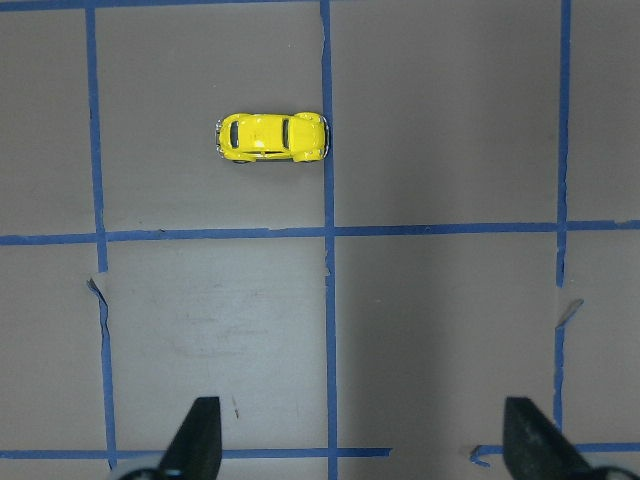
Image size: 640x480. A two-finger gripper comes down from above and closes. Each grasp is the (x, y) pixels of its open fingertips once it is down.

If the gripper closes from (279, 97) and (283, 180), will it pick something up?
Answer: Yes

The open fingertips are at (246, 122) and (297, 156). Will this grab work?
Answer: No

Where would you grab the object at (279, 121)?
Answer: [[272, 108], [272, 170]]

